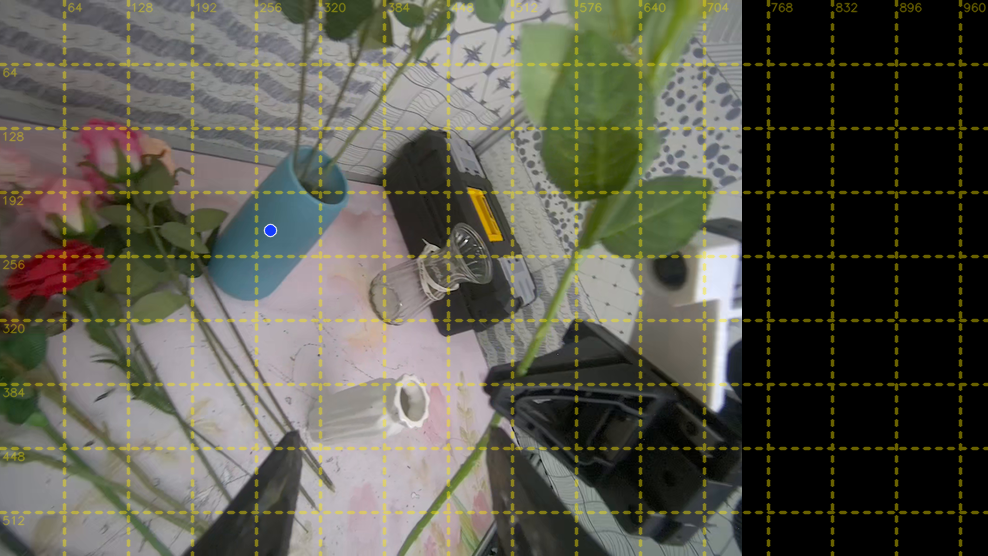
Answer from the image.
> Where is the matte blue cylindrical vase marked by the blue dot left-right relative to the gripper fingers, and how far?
12.9cm to the left or so.
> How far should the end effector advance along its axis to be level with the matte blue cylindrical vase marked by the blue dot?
24.3cm in the pointing direction.
